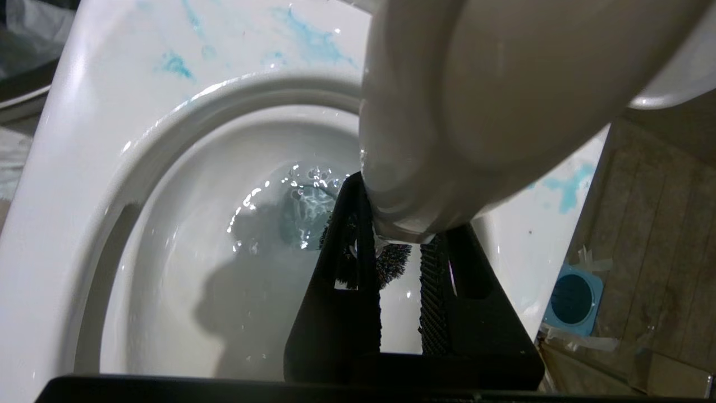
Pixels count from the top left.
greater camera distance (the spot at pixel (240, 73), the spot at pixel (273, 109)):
the spot at pixel (273, 109)
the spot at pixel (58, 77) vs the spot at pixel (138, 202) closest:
the spot at pixel (58, 77)
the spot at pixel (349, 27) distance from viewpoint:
266 mm
